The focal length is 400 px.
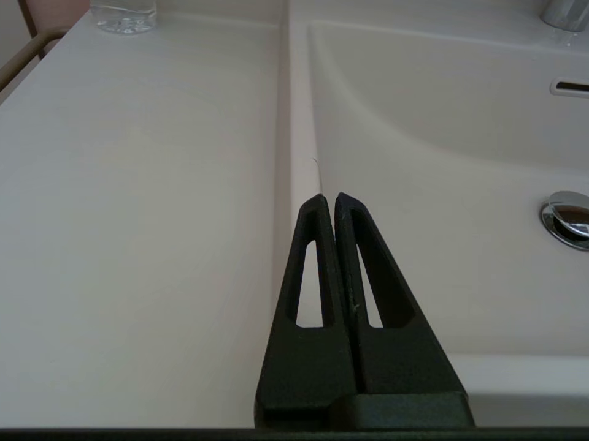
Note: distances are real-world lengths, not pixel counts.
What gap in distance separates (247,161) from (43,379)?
191 millimetres

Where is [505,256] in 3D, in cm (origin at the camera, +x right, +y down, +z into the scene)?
(19.1, 3.3, 35.6)

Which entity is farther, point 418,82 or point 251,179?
point 418,82

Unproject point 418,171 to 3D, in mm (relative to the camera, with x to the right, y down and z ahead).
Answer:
(129, -51, 415)

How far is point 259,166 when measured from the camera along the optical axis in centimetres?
30.4

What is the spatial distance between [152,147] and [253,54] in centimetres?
18.4

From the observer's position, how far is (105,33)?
16.45 inches

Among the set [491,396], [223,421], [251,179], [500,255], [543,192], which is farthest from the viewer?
[543,192]

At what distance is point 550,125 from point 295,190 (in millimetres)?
375

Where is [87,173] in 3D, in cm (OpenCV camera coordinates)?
(-14.5, -3.3, 27.8)

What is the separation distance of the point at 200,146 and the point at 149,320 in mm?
151

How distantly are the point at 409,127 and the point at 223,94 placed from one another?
0.196m

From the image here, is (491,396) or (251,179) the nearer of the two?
(491,396)

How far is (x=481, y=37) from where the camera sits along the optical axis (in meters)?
0.386

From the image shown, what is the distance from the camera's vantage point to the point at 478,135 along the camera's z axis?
16.87 inches

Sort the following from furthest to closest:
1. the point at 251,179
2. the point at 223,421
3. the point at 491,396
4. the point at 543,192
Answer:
the point at 543,192, the point at 251,179, the point at 223,421, the point at 491,396

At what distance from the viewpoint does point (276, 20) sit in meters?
0.476

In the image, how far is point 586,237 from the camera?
0.374 m

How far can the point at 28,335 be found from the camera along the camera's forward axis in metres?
0.196

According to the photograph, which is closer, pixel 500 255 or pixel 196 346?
pixel 196 346

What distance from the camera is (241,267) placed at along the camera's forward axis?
9.50 inches

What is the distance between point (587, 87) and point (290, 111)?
353 millimetres

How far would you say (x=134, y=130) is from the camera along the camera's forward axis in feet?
1.039
